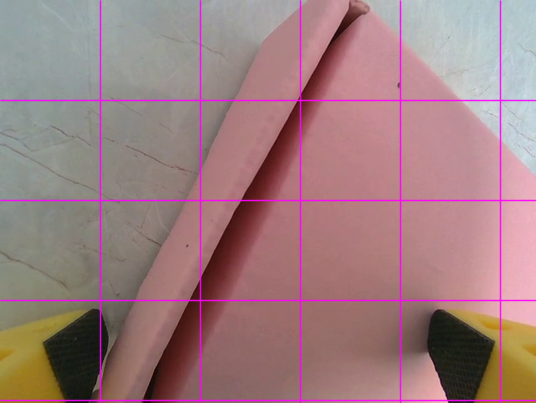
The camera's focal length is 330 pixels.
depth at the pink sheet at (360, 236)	0.083 metres
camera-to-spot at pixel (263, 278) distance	0.073 metres
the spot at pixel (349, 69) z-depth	0.075 metres
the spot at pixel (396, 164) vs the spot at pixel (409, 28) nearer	The spot at pixel (396, 164)
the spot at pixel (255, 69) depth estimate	0.093 metres
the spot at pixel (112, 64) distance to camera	0.084 metres
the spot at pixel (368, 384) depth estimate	0.091 metres
